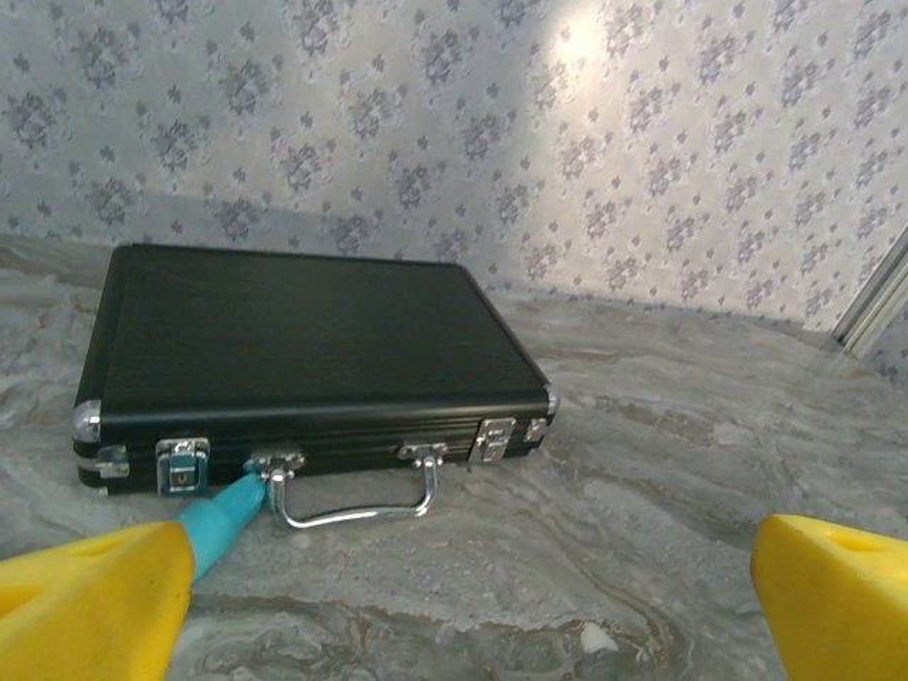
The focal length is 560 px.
### Would the fingertips overshoot the level of the metal handle @ (427, 457) were the gripper moved 110 mm forward along its axis?
No

### If the gripper were moved to the right, would it end up farther from the black case @ (229, 355)?
Yes

### Tell me whether the black case @ (229, 355) is left or right of the metal handle @ (427, 457) in the image.
Left

